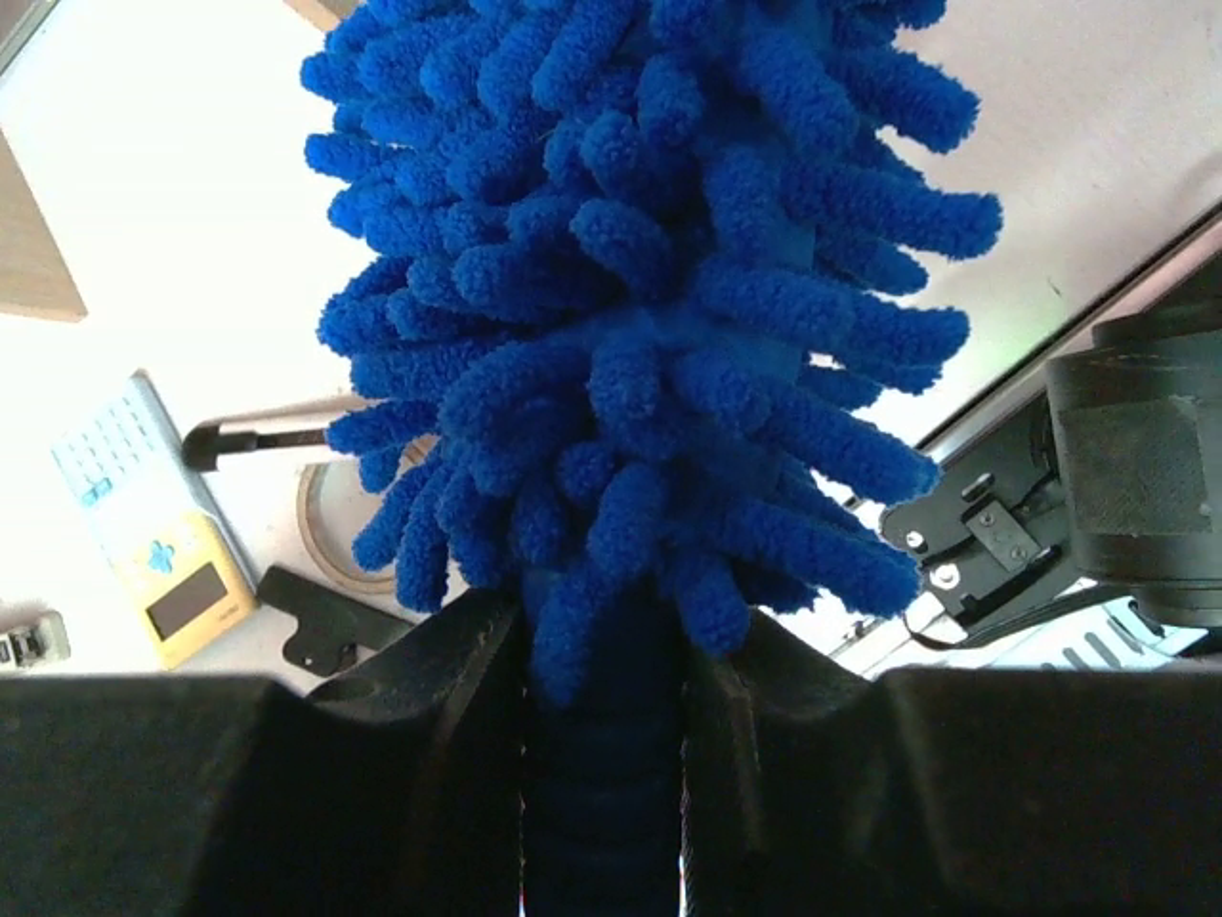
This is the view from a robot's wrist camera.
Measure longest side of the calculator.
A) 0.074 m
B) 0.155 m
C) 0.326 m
B)

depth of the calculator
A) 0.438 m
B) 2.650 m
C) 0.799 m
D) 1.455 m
A)

